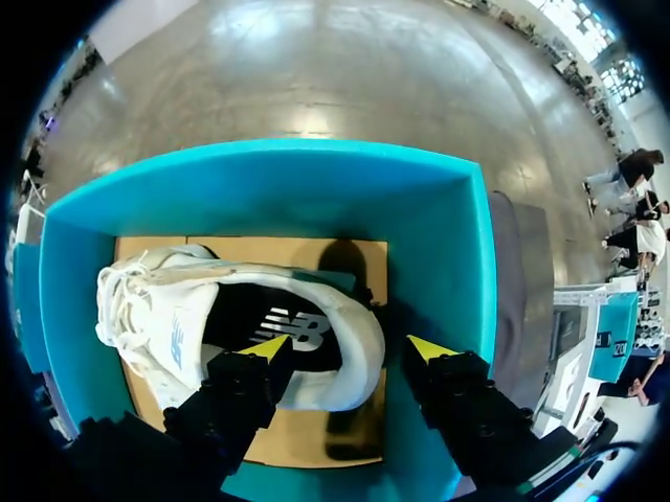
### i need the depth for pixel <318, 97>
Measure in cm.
108.9 centimeters

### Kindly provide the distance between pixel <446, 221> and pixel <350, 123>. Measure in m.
1.238 meters

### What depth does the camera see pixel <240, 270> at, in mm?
106 millimeters

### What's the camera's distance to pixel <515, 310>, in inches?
9.2 inches

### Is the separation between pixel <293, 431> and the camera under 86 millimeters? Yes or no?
no

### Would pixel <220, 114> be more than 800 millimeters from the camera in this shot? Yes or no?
yes

